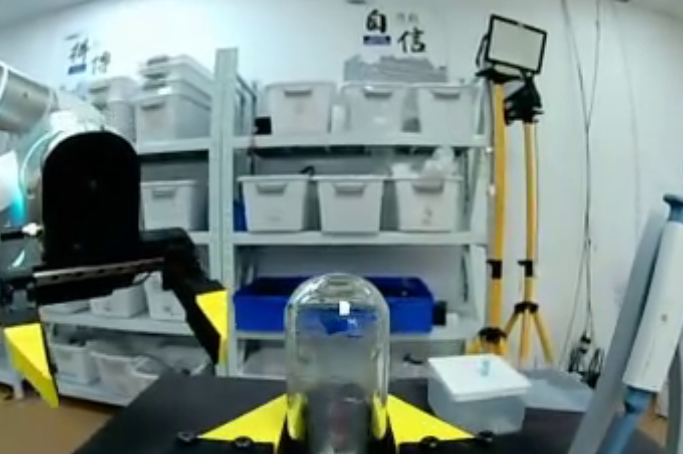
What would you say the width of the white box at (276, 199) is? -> 25 centimeters
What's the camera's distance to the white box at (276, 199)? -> 174 centimeters
